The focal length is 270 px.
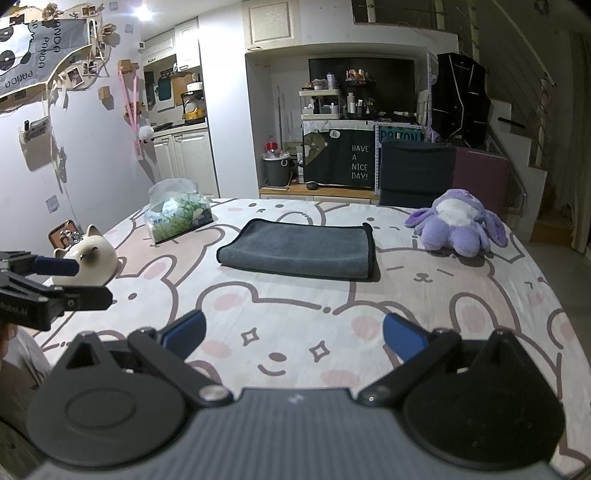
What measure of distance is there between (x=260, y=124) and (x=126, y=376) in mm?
2569

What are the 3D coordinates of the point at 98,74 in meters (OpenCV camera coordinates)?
(-0.875, -0.778, 0.782)

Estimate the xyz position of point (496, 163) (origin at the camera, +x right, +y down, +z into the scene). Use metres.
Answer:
(1.432, -0.625, 1.509)

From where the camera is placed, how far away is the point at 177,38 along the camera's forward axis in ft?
6.072

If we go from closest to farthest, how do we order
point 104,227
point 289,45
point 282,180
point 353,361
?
point 353,361 < point 104,227 < point 289,45 < point 282,180

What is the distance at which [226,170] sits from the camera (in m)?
2.469

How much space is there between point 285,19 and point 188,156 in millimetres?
1603

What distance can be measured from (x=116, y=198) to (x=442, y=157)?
157.4cm

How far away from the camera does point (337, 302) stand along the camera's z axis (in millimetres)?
436

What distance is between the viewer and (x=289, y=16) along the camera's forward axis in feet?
5.064

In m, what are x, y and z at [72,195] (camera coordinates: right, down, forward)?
(-0.918, -0.226, 0.832)

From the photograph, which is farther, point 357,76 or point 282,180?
point 282,180

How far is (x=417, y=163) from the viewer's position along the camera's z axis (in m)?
1.191

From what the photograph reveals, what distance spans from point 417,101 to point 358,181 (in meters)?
0.952

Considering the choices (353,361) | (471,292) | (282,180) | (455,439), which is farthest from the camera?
(282,180)

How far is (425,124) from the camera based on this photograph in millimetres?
1801

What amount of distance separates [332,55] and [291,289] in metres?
2.429

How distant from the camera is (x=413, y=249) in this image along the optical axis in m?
0.550

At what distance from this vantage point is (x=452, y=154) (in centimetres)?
113.0

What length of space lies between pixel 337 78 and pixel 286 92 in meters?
0.597

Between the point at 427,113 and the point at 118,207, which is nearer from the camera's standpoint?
the point at 118,207

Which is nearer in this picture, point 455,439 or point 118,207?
point 455,439

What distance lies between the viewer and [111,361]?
0.062 metres
